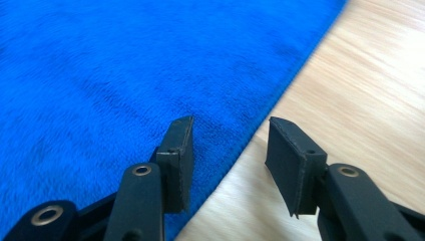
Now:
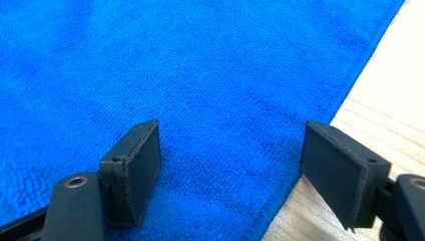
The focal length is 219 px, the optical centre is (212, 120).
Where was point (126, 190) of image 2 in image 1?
on the gripper
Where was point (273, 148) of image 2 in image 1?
hidden
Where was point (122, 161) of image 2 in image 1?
on the gripper
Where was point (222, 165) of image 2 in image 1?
hidden
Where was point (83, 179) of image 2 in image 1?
on the gripper
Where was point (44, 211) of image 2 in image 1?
on the gripper
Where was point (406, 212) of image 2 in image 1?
on the gripper
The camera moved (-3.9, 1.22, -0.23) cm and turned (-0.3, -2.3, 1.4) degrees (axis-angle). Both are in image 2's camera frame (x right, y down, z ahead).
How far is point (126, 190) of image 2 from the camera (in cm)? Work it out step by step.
Match in image 1: it moves with the camera, so can't triangulate
Estimated depth ≈ 6.5 cm
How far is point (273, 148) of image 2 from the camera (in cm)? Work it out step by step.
Match in image 1: hidden, so can't triangulate
Estimated depth ≈ 9.6 cm
